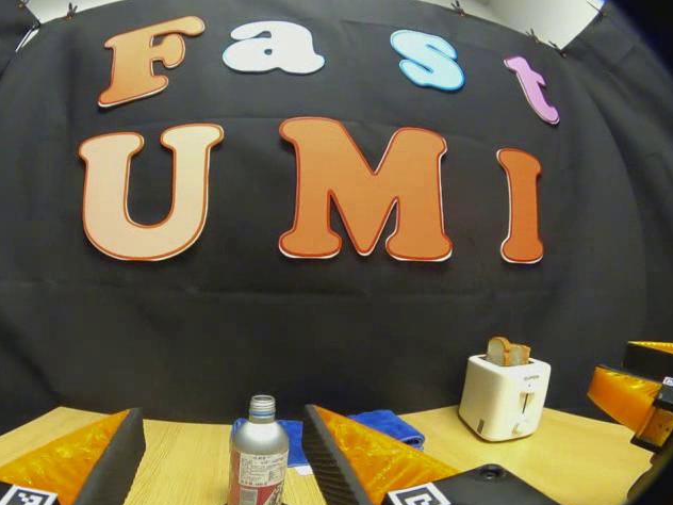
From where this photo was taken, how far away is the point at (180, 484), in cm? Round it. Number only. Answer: 30
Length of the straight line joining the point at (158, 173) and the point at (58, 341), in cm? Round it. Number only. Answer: 40
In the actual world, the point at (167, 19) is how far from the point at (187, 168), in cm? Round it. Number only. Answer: 49
